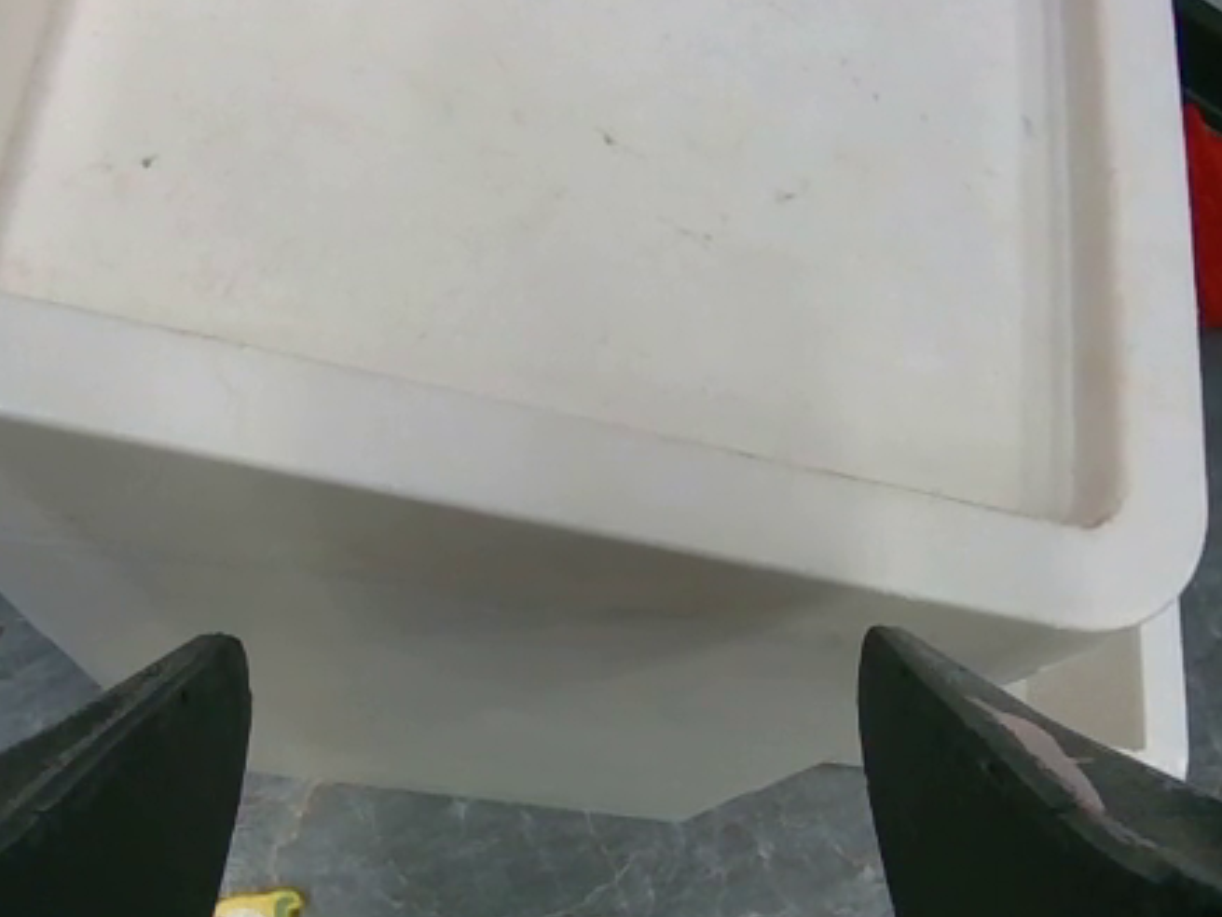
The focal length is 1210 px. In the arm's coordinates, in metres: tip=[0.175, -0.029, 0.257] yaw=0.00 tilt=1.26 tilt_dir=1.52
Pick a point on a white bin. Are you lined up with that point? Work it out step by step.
White bin: at (482, 294)
Spot straight below the gripper: (449, 855)
Error right in the picture ≈ -0.009 m (as if seen from straight overhead; perspective puts the point's pixel right of the landing spot)
Error up in the picture ≈ 0.057 m
Picture right, in the arm's axes = (cos(yaw), sin(yaw)) = (cos(0.00), sin(0.00)) = (1.000, 0.000)
Picture up, in the arm's axes = (-sin(yaw), cos(yaw)) = (0.000, 1.000)
Move = error right · picture right + error up · picture up = -0.009 · (1.000, 0.000) + 0.057 · (0.000, 1.000) = (-0.009, 0.057) m
Goal = tip + move = (0.175, -0.029) + (-0.009, 0.057) = (0.166, 0.028) m
Length of the move = √((-0.009)² + 0.057²) = 0.058 m
Lined up (within 0.02 m)? 0.058 ≥ 0.02, so no
